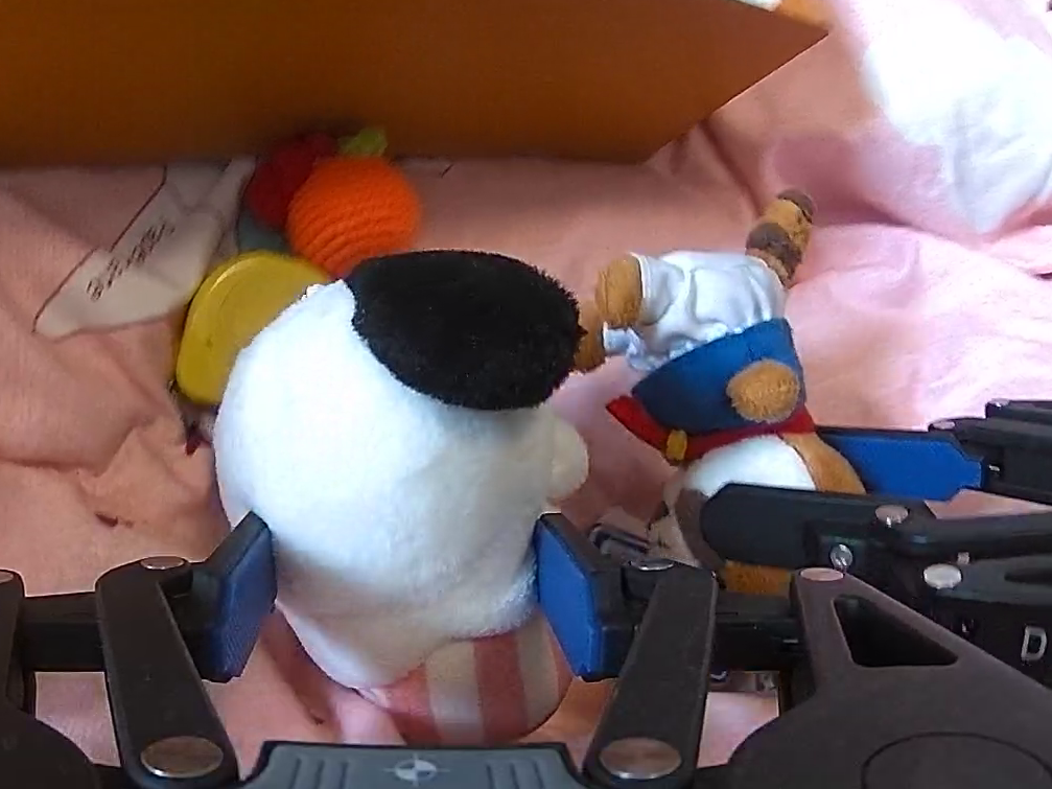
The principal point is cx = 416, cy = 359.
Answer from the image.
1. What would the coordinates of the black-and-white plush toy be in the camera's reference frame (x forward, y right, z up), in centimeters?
(13.0, -0.4, -1.5)
